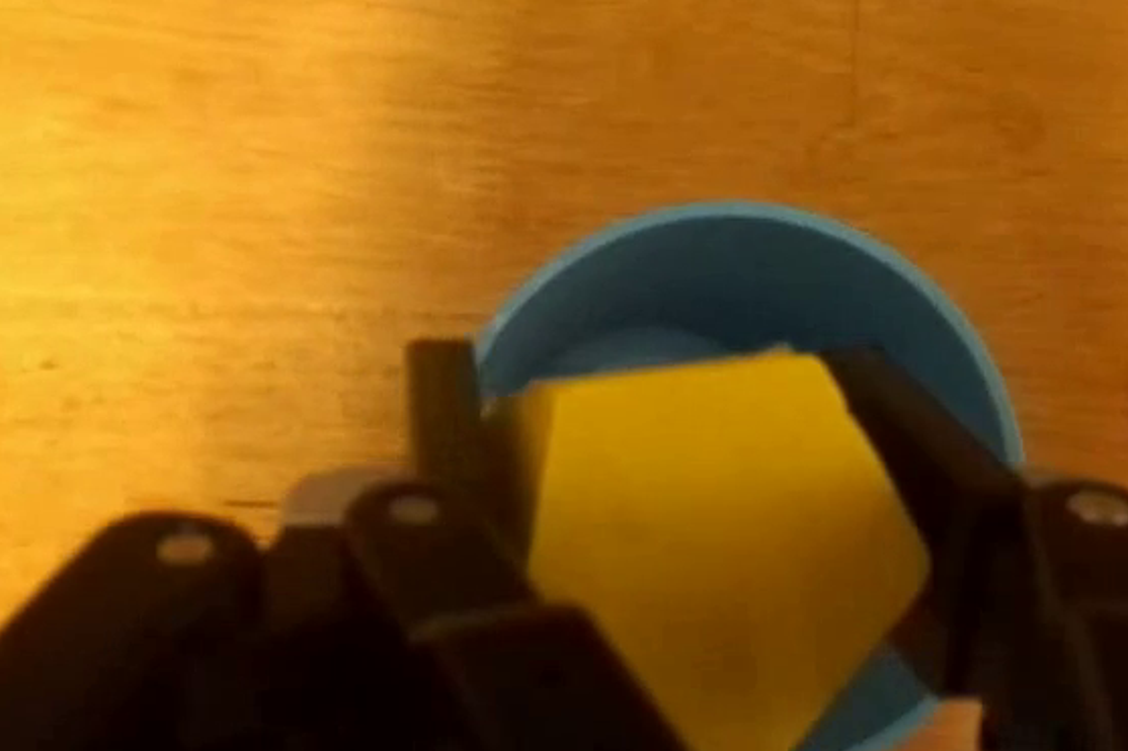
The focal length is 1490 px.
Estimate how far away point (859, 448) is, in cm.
14.4
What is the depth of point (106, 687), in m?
0.10
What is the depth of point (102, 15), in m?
0.29
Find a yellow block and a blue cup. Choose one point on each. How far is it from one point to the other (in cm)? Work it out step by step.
Yellow block: at (728, 535), depth ≈ 13.9 cm
Blue cup: at (699, 282), depth ≈ 21.2 cm
Offset across the image ≈ 2.8 cm
Depth offset = 21.2 - 13.9 = 7.3 cm
Total distance = sqrt(offset across the image^2 + depth offset^2) = sqrt(2.8^2 + 7.3^2) = 7.8 cm
